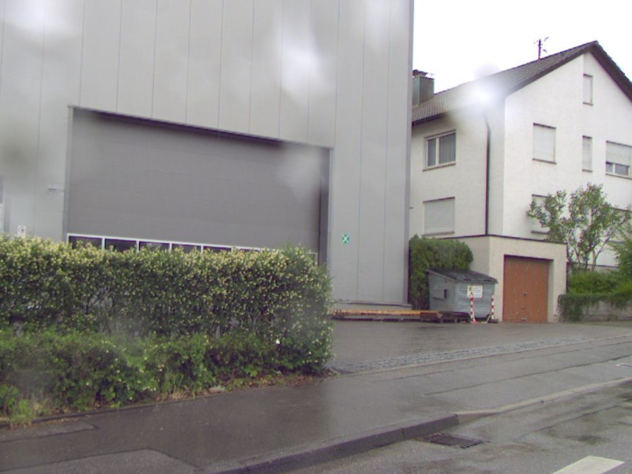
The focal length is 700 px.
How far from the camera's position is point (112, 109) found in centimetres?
1759

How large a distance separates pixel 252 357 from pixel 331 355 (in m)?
2.72

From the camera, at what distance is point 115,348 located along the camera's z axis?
6701mm

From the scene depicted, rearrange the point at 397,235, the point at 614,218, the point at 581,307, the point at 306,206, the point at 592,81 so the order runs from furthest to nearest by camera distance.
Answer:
1. the point at 592,81
2. the point at 614,218
3. the point at 581,307
4. the point at 397,235
5. the point at 306,206

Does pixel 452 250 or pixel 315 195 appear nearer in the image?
pixel 315 195

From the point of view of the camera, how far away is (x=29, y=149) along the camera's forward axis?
16.3 metres

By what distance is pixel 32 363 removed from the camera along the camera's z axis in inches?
253

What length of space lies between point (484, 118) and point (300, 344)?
22373 mm

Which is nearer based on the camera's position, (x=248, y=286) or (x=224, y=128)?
(x=248, y=286)

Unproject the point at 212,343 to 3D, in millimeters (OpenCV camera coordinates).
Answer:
(-1182, 1164, 7896)

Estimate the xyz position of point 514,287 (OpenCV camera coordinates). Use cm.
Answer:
(643, 163, 2476)

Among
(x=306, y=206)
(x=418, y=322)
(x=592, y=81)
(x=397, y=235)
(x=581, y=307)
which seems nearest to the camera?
(x=418, y=322)

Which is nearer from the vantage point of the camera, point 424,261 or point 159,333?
point 159,333

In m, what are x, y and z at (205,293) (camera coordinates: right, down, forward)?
(-1.32, 0.65, 8.30)

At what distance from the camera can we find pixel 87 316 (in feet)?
24.9

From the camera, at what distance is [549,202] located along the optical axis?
29.6m

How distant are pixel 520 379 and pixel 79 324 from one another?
5961 mm

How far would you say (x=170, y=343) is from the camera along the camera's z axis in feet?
24.5

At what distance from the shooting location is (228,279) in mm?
8568

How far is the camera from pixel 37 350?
6426 millimetres

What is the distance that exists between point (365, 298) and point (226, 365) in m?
14.0

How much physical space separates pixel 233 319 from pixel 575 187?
24419mm

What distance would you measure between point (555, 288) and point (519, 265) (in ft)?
5.96
